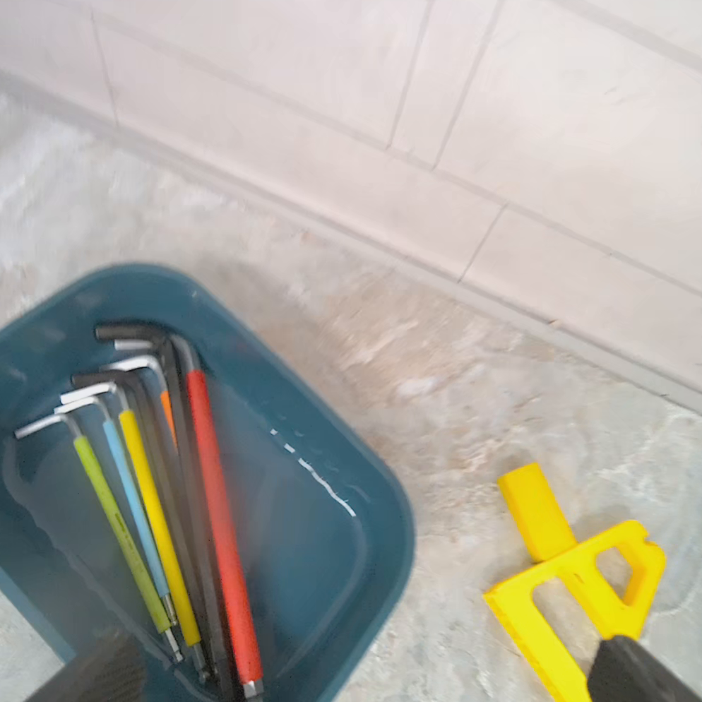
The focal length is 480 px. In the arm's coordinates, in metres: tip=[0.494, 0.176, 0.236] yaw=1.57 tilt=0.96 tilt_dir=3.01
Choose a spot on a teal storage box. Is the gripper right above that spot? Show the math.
Teal storage box: pixel (316, 496)
Where the gripper would land: (302, 644)
Offset right in the picture ≈ 0.003 m
Offset up in the picture ≈ 0.079 m
Picture right, in the arm's axes = (cos(yaw), sin(yaw)) = (cos(1.57), sin(1.57)) = (0.001, 1.000)
Picture up, in the arm's axes = (-sin(yaw), cos(yaw)) = (-1.000, 0.001)
Move = offset right × picture right + offset up × picture up = 0.003 × (0.001, 1.000) + 0.079 × (-1.000, 0.001) = (-0.079, 0.003) m
Target = tip + move = (0.494, 0.176) + (-0.079, 0.003) = (0.415, 0.179) m
Distance to move = √((-0.079)² + 0.003²) = 0.079 m
Lined up (within 0.02 m)? 0.079 ≥ 0.02, so no
